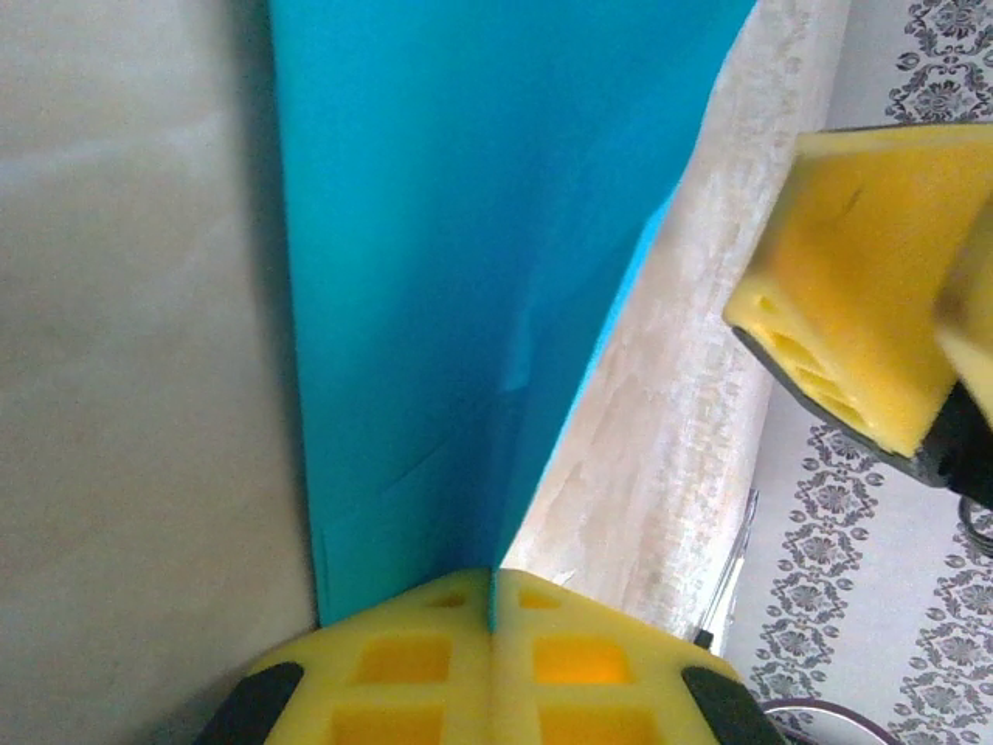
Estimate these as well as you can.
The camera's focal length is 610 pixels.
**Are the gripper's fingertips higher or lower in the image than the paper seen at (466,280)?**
lower

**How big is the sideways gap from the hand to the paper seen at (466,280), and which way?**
left by 0.003 meters

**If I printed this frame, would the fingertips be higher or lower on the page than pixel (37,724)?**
higher

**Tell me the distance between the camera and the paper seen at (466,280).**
approximately 0.075 meters

